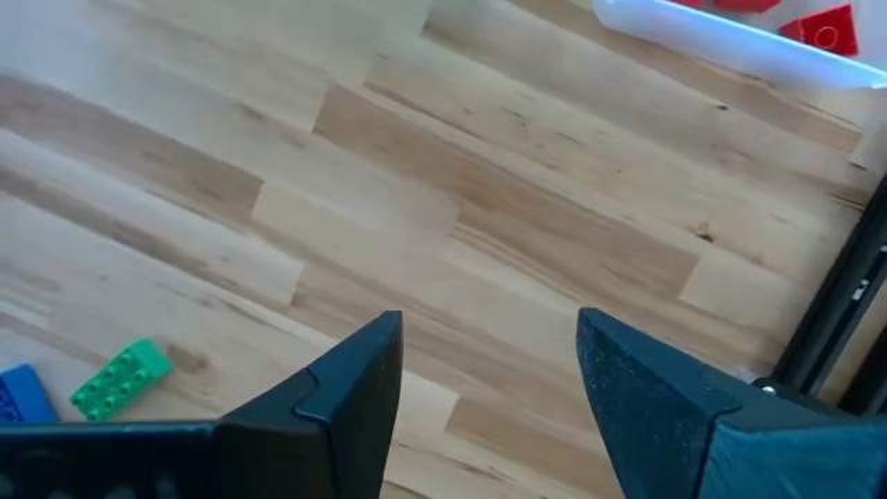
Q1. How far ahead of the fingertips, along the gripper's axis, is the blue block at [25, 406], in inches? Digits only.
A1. 6.9

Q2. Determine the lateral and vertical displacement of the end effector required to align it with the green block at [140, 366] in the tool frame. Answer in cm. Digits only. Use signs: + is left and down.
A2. [24.0, 13.8]

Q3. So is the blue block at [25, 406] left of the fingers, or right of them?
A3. left

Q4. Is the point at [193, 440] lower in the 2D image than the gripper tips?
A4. yes

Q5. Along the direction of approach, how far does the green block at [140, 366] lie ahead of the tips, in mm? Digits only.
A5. 179

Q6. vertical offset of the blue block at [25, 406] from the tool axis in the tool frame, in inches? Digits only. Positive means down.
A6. 6.8

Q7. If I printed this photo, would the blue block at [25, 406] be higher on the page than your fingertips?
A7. no

